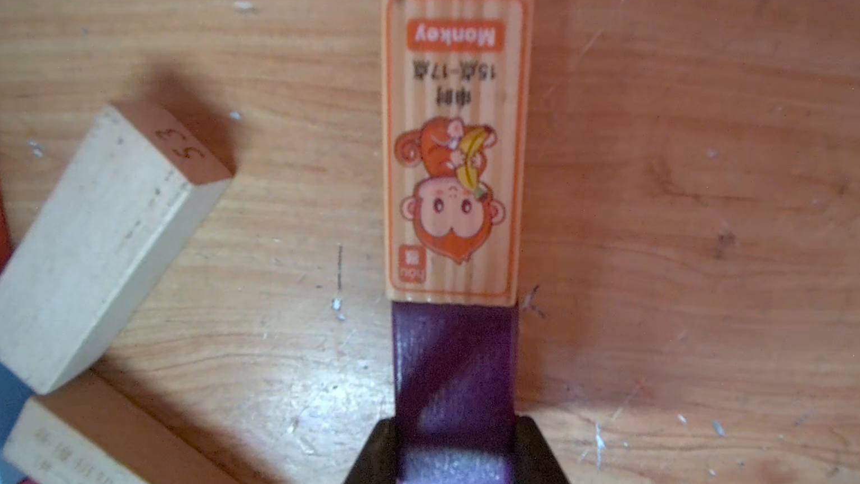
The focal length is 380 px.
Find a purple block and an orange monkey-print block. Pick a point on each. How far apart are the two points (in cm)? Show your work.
Purple block: pixel (454, 343), depth ≈ 8.3 cm
Orange monkey-print block: pixel (458, 28), depth ≈ 6.9 cm
Offset across the image ≈ 5.8 cm
Depth offset = 8.3 - 6.9 = 1.4 cm
Straight-line distance = √(offset across the image² + depth offset²) = √(5.8² + 1.4²) = 6.0 cm
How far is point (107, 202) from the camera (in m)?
0.087
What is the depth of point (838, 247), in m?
0.088
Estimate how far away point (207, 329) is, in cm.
10.8
